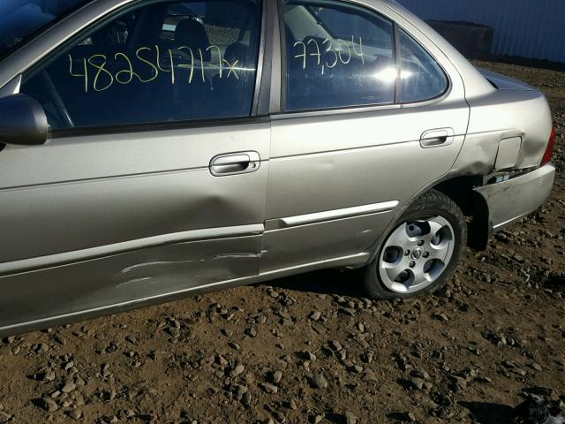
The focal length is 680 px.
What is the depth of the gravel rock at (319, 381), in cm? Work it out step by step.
Opposite edges: (310, 381), (327, 381)
Real size ≈ 7.7 cm
Size in pixels = 327 − 310 = 17 px
Depth = focal length × real size ÷ size in pixels = 680 × 7.7 ÷ 17 = 308.0 cm
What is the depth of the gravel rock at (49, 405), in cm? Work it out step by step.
Opposite edges: (41, 398), (57, 410)
Real size ≈ 8.3 cm
Size in pixels = √((57 − 41)² + (410 − 398)²) = 20 px
Depth = focal length × real size ÷ size in pixels = 680 × 8.3 ÷ 20 = 282.2 cm
